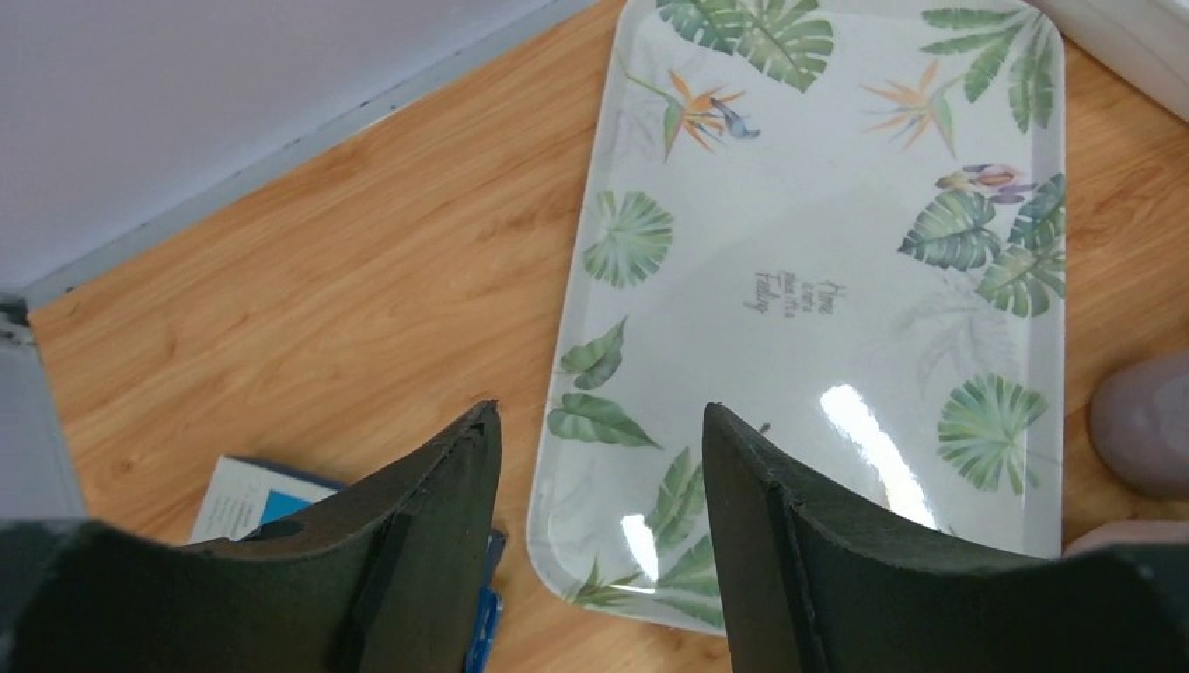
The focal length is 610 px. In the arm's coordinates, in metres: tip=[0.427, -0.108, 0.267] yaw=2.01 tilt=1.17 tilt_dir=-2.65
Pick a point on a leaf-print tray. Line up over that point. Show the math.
Leaf-print tray: at (819, 269)
Where the gripper would land: (650, 473)
Gap right in the image ≈ 0.114 m
Gap up in the image ≈ 0.132 m
Image right, in the arm's axes = (cos(yaw), sin(yaw)) = (cos(2.01), sin(2.01)) = (-0.425, 0.905)
Image up, in the arm's axes = (-sin(yaw), cos(yaw)) = (-0.905, -0.425)
Move = gap right × image right + gap up × image up = 0.114 × (-0.425, 0.905) + 0.132 × (-0.905, -0.425) = (-0.168, 0.047) m
Goal = tip + move = (0.427, -0.108) + (-0.168, 0.047) = (0.259, -0.061) m
Length of the move = √((-0.168)² + 0.047²) = 0.174 m
Already lined up (within 0.02 m)? 0.174 ≥ 0.02, so no
